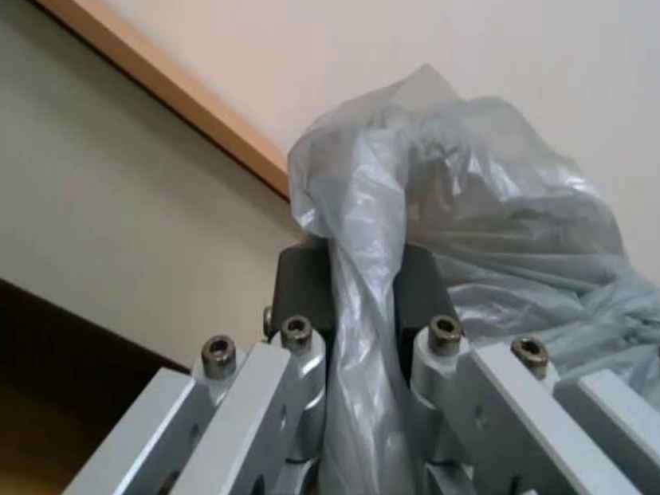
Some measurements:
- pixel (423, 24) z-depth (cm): 62
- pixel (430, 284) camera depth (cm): 12
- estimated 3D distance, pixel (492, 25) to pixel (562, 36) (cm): 14
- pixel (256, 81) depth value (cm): 58
